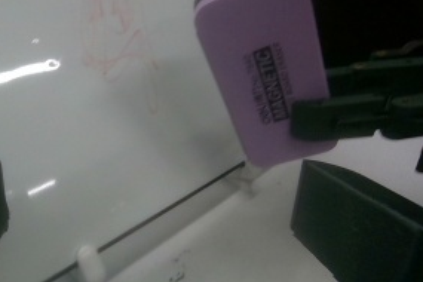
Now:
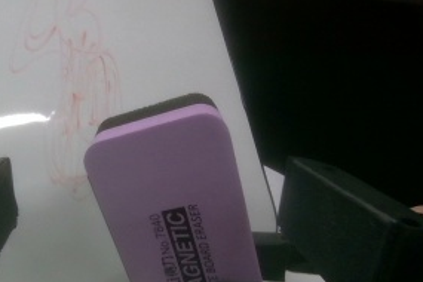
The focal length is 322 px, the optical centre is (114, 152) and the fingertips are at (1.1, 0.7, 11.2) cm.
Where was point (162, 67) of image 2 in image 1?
out of view
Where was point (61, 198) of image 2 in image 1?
[94, 78]
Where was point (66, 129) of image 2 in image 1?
[91, 18]
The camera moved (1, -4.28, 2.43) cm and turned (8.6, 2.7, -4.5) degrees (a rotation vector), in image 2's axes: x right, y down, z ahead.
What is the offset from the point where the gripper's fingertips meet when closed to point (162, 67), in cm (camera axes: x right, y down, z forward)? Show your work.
Same point in image 1: out of view, so can't triangulate
Depth ≈ 26.4 cm
Right of the camera = (x − centre x) × depth ÷ focal length = (162 − 114) × 26.4 ÷ 322 = 3.9 cm
Down from the camera = (y − centre y) × depth ÷ focal length = (67 − 152) × 26.4 ÷ 322 = -7.0 cm
From the fingertips = (right, down, depth) − fingertips = (3.9, -7.0, 26.4) − (1.1, 0.7, 11.2) = (2.8, -7.7, 15.2) cm
Is that point where the fingertips would close? no
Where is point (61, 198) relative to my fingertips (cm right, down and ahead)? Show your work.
Same point in image 1: (94, 78)
Lens distortion: small
Corrected for the turn = (94, 78) rotated by (-8.6, -2.7, 4.5) degrees = (83, 125)
Shift in y = 125 − 198 = -73 px
Pixels from centre = 125 − 152 = -27 px
Depth = (focal length × move down − pixels from centre × move ahead) ÷ shift = (322 × (-4.28) − (-27) × 2.43) ÷ (-73) = (-1378.16 − (-65.61)) ÷ (-73) = -1312.55 ÷ (-73) = 18.0 cm
Right of the camera = (x − centre x) × depth ÷ focal length = (61 − 114) × 18.0 ÷ 322 = -3.0 cm
Down from the camera = (y − centre y) × depth ÷ focal length = (198 − 152) × 18.0 ÷ 322 = 2.6 cm
From the fingertips = (right, down, depth) − fingertips = (-3.0, 2.6, 18.0) − (1.1, 0.7, 11.2) = (-4.1, 1.9, 6.8) cm
Is that point where the fingertips would close? no
